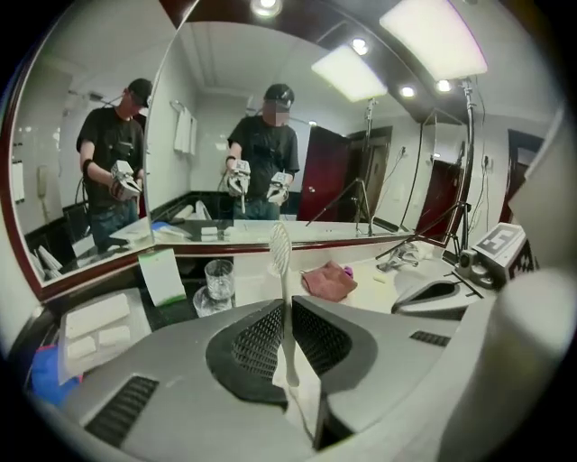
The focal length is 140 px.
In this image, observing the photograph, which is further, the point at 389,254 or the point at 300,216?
the point at 300,216

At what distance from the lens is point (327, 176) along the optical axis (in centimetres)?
183.3

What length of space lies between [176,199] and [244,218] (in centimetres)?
68.8

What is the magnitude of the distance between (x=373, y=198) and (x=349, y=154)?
2.831 feet

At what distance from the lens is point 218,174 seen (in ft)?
4.930

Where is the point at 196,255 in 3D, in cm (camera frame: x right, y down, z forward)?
(-25.4, 7.9, 34.8)

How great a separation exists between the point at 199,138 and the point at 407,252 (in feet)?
6.885

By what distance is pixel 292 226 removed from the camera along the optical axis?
1.005 meters

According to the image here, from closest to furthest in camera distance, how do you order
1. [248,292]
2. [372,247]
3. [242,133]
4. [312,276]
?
1. [248,292]
2. [312,276]
3. [372,247]
4. [242,133]

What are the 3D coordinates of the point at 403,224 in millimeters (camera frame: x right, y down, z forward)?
(1186, -42, 1111)

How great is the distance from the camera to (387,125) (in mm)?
1140

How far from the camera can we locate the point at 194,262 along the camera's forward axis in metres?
0.356

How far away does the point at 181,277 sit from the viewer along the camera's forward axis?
14.13 inches

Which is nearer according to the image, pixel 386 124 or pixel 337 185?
pixel 386 124

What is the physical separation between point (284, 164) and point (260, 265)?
0.852 m

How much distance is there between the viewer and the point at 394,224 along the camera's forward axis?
1.206 m

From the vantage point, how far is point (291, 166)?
100.7cm
